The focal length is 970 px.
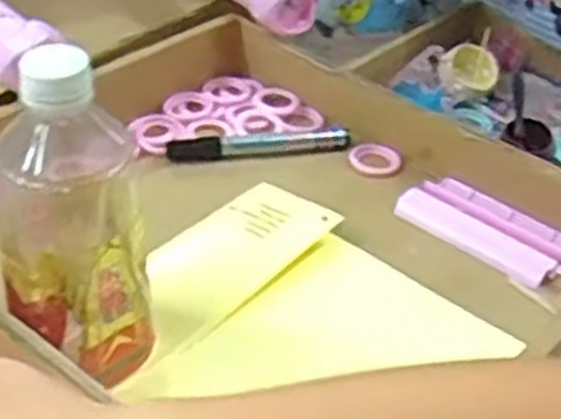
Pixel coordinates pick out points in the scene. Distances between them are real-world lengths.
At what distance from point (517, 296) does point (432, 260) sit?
0.198 ft

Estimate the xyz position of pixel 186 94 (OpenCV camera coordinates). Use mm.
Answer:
(-73, -89, 753)

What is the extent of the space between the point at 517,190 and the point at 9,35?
35.8 cm

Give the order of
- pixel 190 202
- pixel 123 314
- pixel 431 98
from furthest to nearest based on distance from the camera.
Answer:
pixel 431 98 > pixel 190 202 > pixel 123 314

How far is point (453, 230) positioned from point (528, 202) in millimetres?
57

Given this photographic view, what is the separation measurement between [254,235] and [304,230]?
0.107ft

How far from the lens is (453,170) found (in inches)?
27.48

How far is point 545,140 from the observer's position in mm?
707

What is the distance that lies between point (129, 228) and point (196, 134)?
239mm

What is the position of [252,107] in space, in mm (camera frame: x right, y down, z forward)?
(-21, -79, 745)

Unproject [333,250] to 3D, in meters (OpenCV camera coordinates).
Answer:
(0.033, 0.026, 0.612)

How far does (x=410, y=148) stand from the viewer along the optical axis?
712mm

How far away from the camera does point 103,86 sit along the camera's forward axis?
28.47 inches

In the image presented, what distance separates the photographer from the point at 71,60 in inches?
16.78

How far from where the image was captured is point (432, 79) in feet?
2.50

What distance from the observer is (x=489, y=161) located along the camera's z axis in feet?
2.19

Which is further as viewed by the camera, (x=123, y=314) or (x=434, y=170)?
(x=434, y=170)

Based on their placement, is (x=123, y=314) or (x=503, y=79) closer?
(x=123, y=314)

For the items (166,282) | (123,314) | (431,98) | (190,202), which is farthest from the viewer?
(431,98)

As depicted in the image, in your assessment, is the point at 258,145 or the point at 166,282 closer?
the point at 166,282

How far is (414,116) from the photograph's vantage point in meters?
0.70

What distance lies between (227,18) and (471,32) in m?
0.23

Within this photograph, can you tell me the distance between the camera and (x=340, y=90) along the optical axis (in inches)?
28.61
